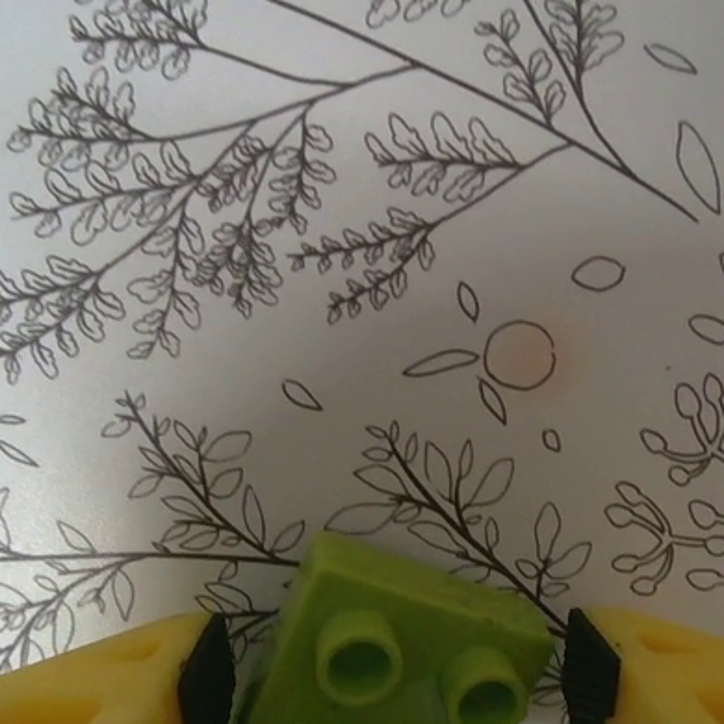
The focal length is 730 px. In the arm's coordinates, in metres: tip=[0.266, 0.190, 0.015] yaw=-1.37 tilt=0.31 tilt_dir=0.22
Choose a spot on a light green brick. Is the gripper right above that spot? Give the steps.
Light green brick: pixel (405, 619)
Spot straight below the gripper: (400, 645)
Offset right in the picture ≈ 0.000 m
Offset up in the picture ≈ 0.007 m
Picture right, in the arm's axes = (cos(yaw), sin(yaw)) = (cos(-1.37), sin(-1.37)) = (0.199, -0.980)
Picture up, in the arm's axes = (-sin(yaw), cos(yaw)) = (0.980, 0.199)
Move = offset right × picture right + offset up × picture up = 0.000 × (0.199, -0.980) + 0.007 × (0.980, 0.199) = (0.007, 0.001) m
Goal = tip + move = (0.266, 0.190) + (0.007, 0.001) = (0.273, 0.191) m
Distance to move = √(0.007² + 0.001²) = 0.007 m
Lined up (within 0.02 m)? 0.007 < 0.02, so yes
